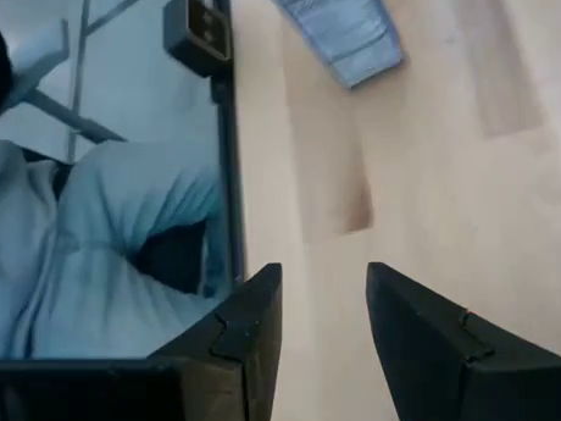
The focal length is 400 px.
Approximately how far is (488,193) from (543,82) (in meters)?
0.06

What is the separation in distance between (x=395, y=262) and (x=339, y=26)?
12.7 cm

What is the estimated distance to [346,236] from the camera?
234mm

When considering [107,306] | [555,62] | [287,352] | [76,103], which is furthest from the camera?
[76,103]

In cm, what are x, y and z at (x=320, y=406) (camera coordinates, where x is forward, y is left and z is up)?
(21.9, -2.2, -11.0)

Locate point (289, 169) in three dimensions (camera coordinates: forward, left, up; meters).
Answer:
(0.266, -0.006, 0.028)

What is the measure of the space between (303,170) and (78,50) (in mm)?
2451

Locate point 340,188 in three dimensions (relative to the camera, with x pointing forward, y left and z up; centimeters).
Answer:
(24.2, -3.7, 1.3)

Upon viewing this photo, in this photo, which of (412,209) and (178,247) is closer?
(412,209)

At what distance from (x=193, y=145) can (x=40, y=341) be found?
41.2 centimetres

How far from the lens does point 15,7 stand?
2903 millimetres

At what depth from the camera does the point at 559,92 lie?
0.19m

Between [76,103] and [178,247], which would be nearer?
[178,247]

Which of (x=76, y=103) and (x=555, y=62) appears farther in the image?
(x=76, y=103)

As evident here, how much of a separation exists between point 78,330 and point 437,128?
2.065 ft

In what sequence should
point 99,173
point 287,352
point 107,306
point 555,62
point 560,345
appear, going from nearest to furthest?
point 560,345 < point 555,62 < point 287,352 < point 107,306 < point 99,173

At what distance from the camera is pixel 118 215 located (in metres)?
0.69

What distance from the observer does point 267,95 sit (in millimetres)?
291

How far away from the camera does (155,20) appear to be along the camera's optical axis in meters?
1.88

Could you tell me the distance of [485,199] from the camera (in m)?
0.20

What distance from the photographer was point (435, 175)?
213 mm

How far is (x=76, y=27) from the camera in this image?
91.49 inches

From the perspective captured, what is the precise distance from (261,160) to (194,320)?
1.384 feet
